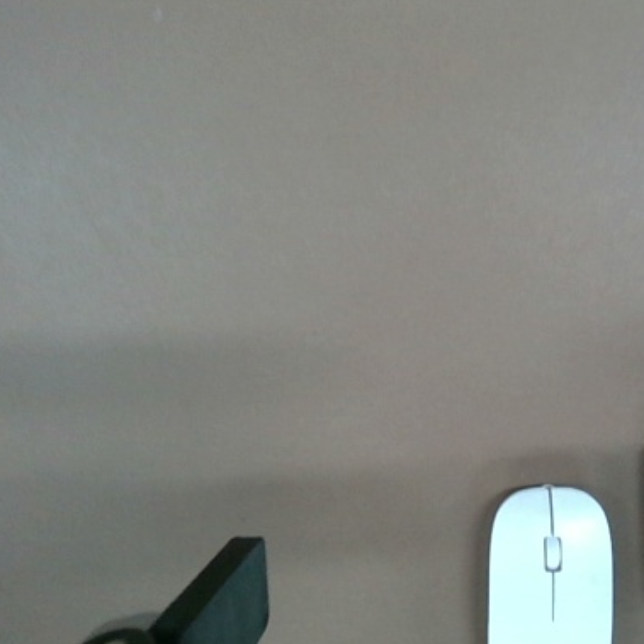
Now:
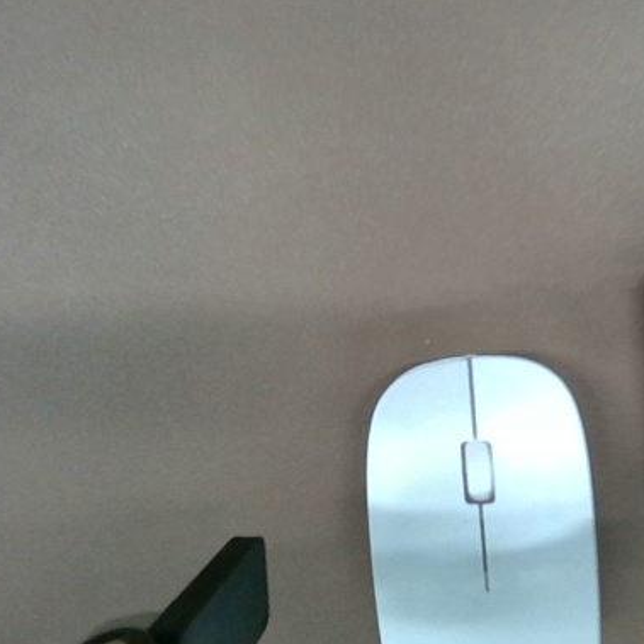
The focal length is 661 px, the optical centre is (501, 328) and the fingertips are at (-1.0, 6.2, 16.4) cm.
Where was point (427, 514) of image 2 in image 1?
[523, 575]
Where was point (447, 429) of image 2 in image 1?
[536, 527]
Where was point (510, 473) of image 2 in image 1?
[570, 555]
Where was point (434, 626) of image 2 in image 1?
[521, 638]
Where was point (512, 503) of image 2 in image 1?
[570, 573]
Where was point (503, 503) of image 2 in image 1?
[565, 572]
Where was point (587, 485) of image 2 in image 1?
[610, 564]
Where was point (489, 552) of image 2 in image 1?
[556, 599]
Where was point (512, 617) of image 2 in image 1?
[564, 637]
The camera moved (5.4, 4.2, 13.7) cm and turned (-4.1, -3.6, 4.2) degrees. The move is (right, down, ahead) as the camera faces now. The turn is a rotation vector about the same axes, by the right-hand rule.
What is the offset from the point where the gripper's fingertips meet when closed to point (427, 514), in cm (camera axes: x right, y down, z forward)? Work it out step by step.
Same point in image 1: (523, 575)
Lens distortion: small
Without the rotation = (523, 575) rotated by (4.1, 3.6, -4.2) degrees = (580, 520)
Parallax in x = 580 - 427 = 153 px
Pixels from centre = 580 - 501 = 79 px
Depth = (focal length × move right - pixels from centre × move ahead) / parallax = (661 × 5.4 - 79 × 13.7) / 153 = (3569.4 - 1082.3) / 153 = 2487.1 / 153 = 16.3 cm
Right of the camera = (x - centre x) × depth / focal length = (427 - 501) × 16.3 / 661 = -1.8 cm
Down from the camera = (y - centre y) × depth / focal length = (514 - 328) × 16.3 / 661 = 4.6 cm
From the fingertips = (right, down, depth) - fingertips = (-1.8, 4.6, 16.3) - (-1.0, 6.2, 16.4) = (-0.8, -1.6, -0.1) cm
Would closing now pinch that exact spot? maybe
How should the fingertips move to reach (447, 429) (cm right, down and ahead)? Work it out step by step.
Same point in image 1: (536, 527)
Lens distortion: small
Without the rotation = (536, 527) rotated by (4.1, 3.6, -4.2) degrees = (589, 473)
Parallax in x = 589 - 447 = 142 px
Pixels from centre = 589 - 501 = 88 px
Depth = (focal length × move right - pixels from centre × move ahead) / parallax = (661 × 5.4 - 88 × 13.7) / 142 = (3569.4 - 1205.6) / 142 = 2363.8 / 142 = 16.6 cm
Right of the camera = (x - centre x) × depth / focal length = (447 - 501) × 16.6 / 661 = -1.4 cm
Down from the camera = (y - centre y) × depth / focal length = (429 - 328) × 16.6 / 661 = 2.5 cm
From the fingertips = (right, down, depth) - fingertips = (-1.4, 2.5, 16.6) - (-1.0, 6.2, 16.4) = (-0.4, -3.7, 0.2) cm
Would closing now pinch that exact spot? no
